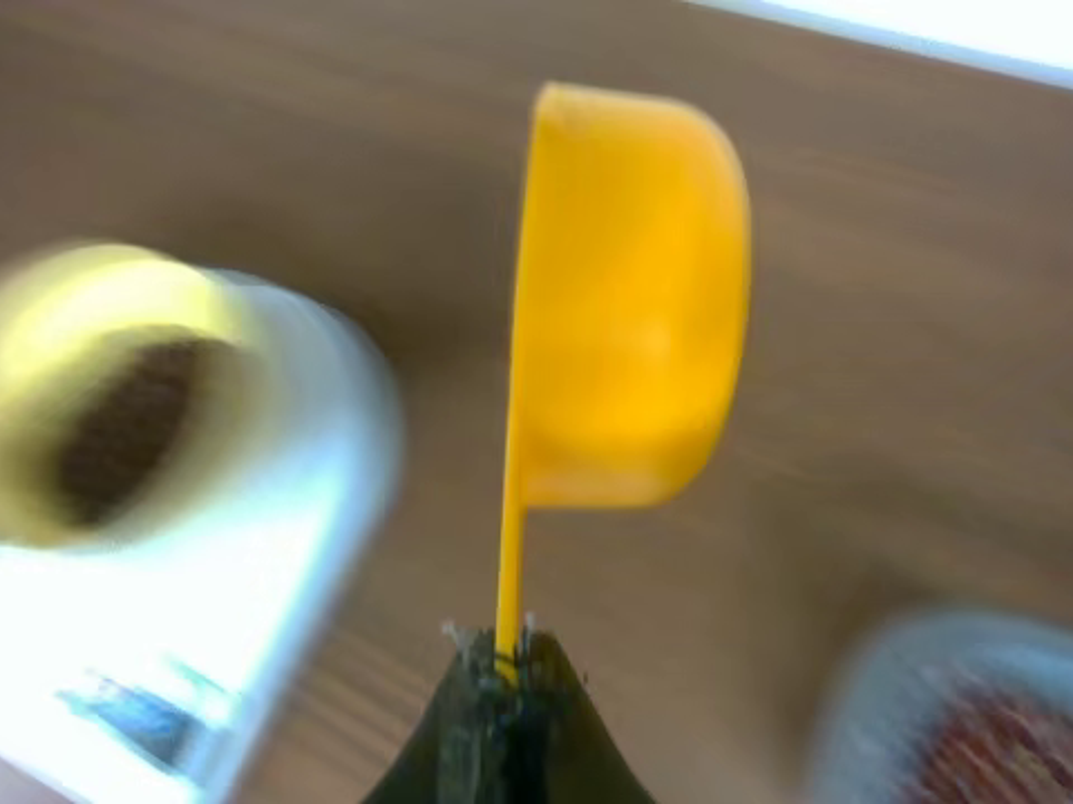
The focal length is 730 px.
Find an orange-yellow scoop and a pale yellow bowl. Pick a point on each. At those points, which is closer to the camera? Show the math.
Orange-yellow scoop: pixel (633, 249), depth ≈ 10.3 cm
Pale yellow bowl: pixel (48, 327), depth ≈ 29.0 cm
Comparison: 10.3 < 29.0
Closer to the camera: orange-yellow scoop
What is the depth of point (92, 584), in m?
0.31
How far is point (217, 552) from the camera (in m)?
0.30
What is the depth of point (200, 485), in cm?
27.8
